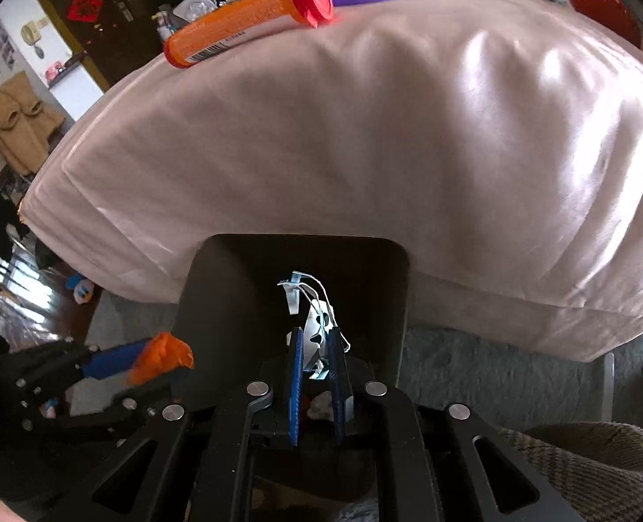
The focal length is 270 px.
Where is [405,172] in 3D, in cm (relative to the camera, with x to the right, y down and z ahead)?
(3.9, -4.1, 11.6)

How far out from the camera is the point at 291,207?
0.569 ft

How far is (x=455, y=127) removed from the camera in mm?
84

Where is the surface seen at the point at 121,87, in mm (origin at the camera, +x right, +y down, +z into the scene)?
(-344, -311, 306)

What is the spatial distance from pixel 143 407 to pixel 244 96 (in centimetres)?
15.1

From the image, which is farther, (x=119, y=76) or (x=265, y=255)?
(x=119, y=76)

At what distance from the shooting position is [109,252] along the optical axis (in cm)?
26.8

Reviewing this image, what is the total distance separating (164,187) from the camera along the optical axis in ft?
0.54

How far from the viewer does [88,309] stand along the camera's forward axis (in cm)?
60.6

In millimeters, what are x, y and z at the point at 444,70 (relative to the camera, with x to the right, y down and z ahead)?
(41, -63, 67)

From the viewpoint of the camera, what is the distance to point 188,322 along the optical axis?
220 millimetres

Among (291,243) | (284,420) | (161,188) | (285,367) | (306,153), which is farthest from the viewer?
(291,243)

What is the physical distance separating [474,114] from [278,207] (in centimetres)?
13.2

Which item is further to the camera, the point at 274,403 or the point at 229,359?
the point at 229,359

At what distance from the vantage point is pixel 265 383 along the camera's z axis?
7.7 cm

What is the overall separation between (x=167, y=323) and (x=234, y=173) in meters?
0.47

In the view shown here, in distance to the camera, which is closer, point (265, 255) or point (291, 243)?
point (291, 243)

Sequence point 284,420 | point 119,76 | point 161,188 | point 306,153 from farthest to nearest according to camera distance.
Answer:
1. point 119,76
2. point 161,188
3. point 306,153
4. point 284,420

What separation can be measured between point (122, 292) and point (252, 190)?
1.267ft

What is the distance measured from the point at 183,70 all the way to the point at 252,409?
0.573 ft

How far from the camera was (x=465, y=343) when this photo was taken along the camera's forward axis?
35.0cm

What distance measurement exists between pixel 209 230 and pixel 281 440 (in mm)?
206

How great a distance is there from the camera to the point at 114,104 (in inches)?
6.91
